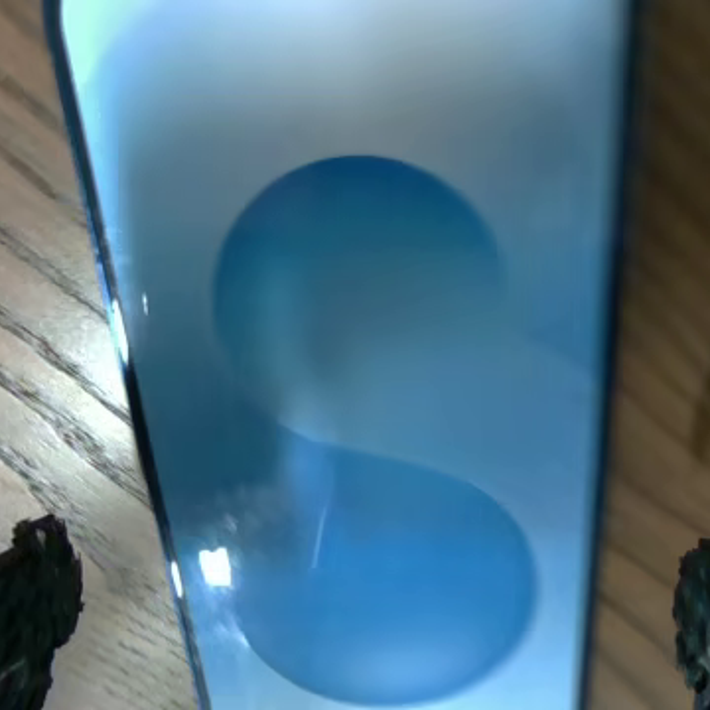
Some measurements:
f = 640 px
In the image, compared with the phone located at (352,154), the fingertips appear lower.
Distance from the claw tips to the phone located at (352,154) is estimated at 6.2 cm.
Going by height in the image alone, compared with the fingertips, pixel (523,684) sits lower.
